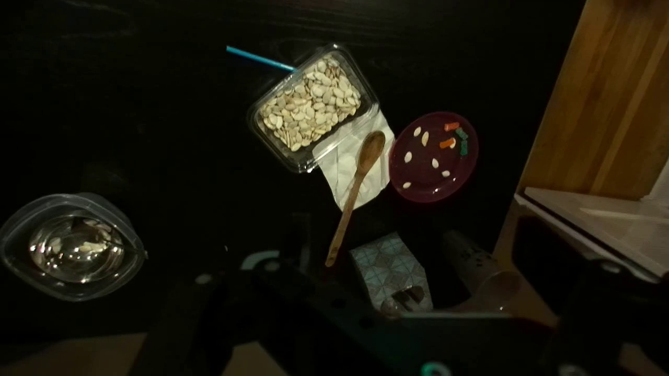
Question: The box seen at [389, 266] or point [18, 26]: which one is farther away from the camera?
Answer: The box seen at [389, 266]

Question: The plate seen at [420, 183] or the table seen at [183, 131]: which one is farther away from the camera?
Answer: The plate

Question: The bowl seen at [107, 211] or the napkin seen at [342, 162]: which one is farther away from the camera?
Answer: The napkin

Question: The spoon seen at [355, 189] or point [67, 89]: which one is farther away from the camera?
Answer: The spoon seen at [355, 189]

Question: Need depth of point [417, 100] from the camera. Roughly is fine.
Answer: Approx. 69 cm

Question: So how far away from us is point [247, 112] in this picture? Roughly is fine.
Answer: Approx. 61 cm

